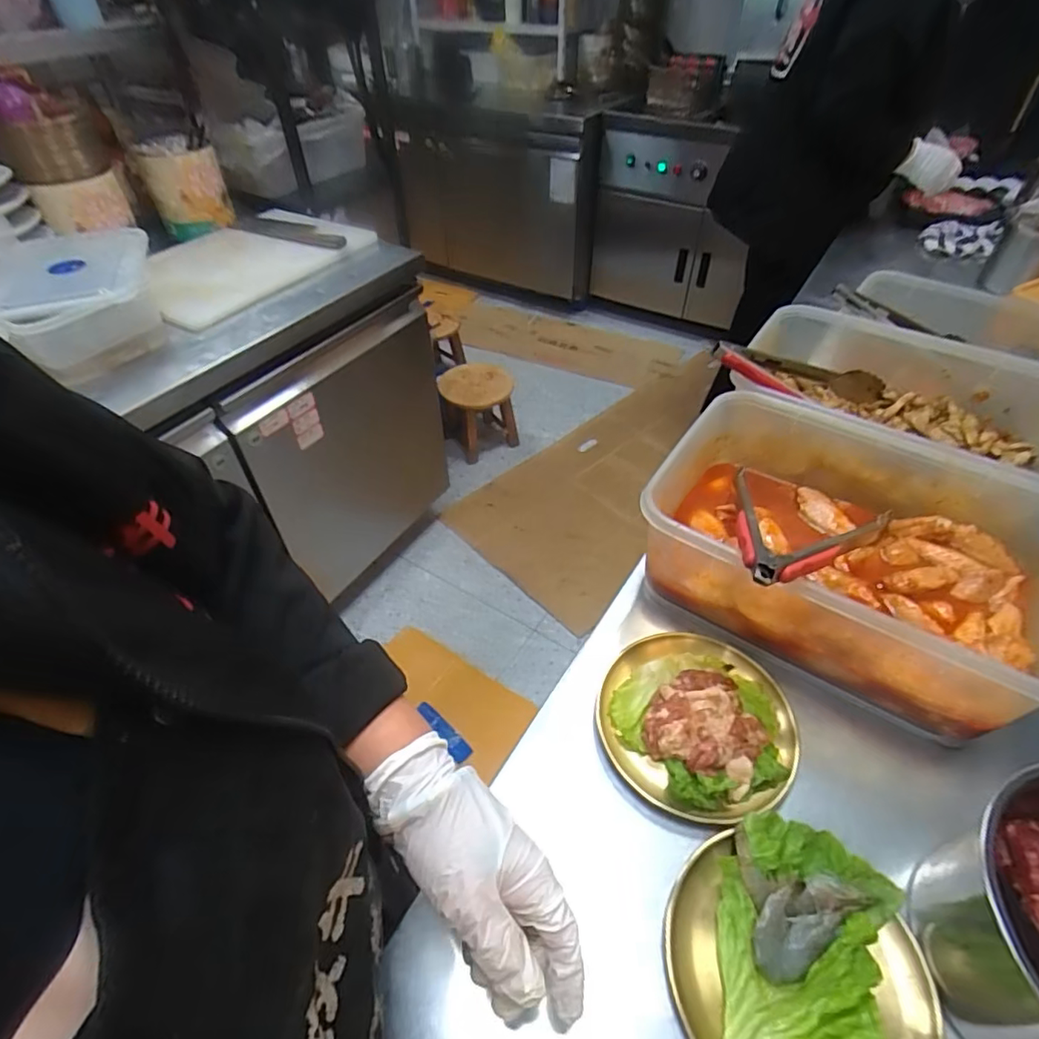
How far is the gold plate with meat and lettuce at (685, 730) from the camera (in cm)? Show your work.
Edge pixels: (595, 728), (797, 728)
Actual size ≈ 17.3 cm
Size in pixels = 797 − 595 = 202 px
Focal length ≈ 570 px
Depth = focal length × actual size ÷ size in pixels = 570 × 17.3 ÷ 202 = 48.8 cm
